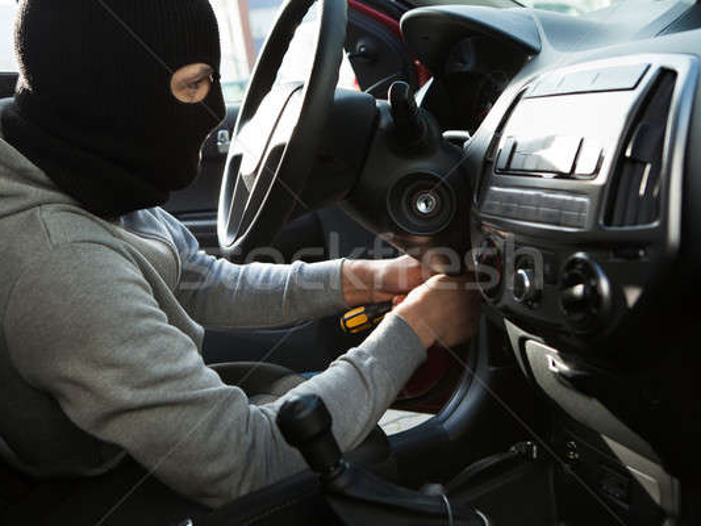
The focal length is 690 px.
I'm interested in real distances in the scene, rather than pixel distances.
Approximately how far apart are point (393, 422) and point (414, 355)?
834mm

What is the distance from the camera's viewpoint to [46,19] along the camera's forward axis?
0.79 metres

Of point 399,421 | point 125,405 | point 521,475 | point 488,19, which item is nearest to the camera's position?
point 125,405

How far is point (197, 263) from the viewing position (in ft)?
4.29

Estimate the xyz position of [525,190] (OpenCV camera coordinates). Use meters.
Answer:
(0.22, -0.09, 0.87)

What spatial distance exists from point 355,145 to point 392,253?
85 cm

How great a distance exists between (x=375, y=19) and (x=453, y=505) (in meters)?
1.52

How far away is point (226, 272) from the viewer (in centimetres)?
134

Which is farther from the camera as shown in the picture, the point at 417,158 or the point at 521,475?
the point at 521,475

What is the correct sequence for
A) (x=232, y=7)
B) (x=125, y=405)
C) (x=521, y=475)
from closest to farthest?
(x=125, y=405), (x=521, y=475), (x=232, y=7)

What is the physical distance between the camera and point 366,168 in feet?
3.41

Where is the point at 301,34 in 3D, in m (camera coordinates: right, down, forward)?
(-0.08, -0.40, 1.20)

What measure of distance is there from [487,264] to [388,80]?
1.16 meters

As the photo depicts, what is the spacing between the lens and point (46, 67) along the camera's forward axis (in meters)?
0.80

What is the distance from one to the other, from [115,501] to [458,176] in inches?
25.3

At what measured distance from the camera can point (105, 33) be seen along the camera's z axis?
80cm

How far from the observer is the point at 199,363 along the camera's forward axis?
0.82m

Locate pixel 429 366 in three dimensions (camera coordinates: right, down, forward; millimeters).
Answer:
(193, 252, 1681)

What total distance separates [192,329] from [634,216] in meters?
0.63

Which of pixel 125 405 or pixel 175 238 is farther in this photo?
pixel 175 238

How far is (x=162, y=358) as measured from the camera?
778 mm

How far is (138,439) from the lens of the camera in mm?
770

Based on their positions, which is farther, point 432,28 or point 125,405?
point 432,28
